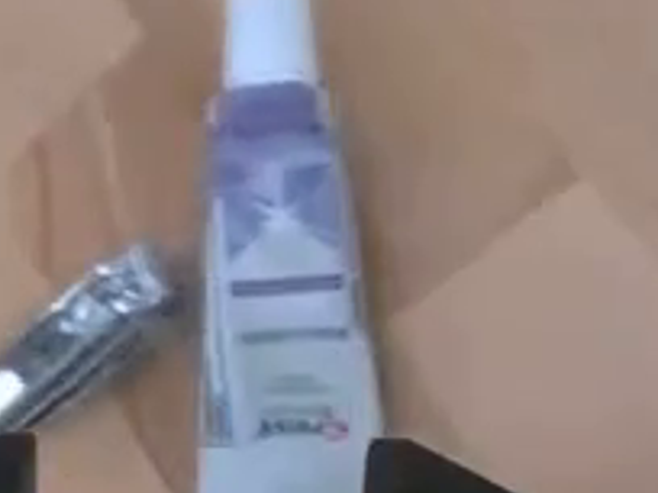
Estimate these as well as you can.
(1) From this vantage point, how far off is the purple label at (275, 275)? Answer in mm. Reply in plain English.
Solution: The z-distance from the camera to the purple label at (275, 275) is 182 millimeters.
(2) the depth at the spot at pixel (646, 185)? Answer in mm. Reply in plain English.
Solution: The spot at pixel (646, 185) lies at roughly 179 millimeters from the camera.
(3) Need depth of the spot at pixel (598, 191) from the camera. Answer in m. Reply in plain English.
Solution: The estimated depth of the spot at pixel (598, 191) from the camera is 0.181 meters.
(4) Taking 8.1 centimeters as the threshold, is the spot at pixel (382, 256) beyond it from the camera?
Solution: yes
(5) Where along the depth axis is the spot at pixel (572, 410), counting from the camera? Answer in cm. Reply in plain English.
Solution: The spot at pixel (572, 410) appears at a camera distance of 17.5 centimeters.
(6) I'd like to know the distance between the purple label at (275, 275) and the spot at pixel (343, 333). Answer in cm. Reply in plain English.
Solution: The straight-line distance between the purple label at (275, 275) and the spot at pixel (343, 333) is 1.5 centimeters.
